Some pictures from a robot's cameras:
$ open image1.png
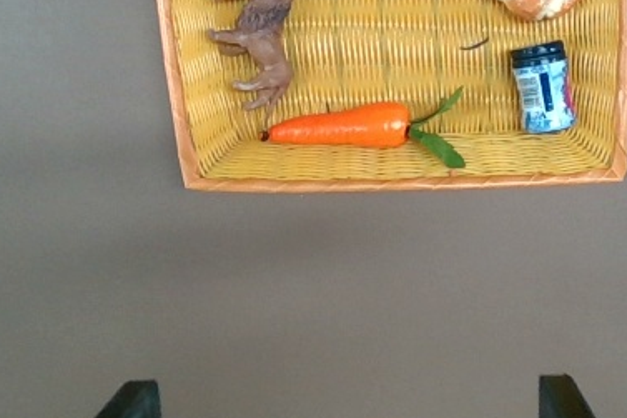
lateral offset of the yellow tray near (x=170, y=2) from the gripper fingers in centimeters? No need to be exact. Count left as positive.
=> 17
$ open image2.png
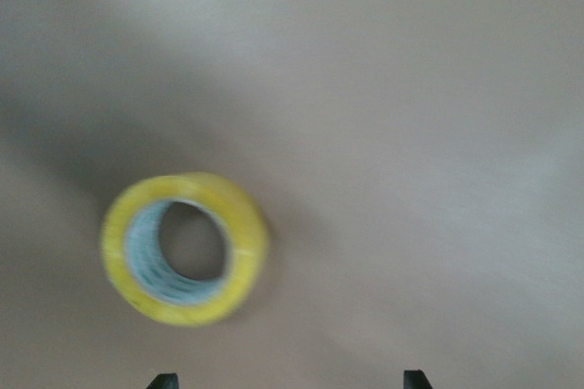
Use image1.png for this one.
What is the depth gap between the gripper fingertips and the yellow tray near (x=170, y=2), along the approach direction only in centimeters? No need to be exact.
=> 39
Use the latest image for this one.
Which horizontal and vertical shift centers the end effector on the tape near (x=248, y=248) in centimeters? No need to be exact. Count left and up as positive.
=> [4, 4]
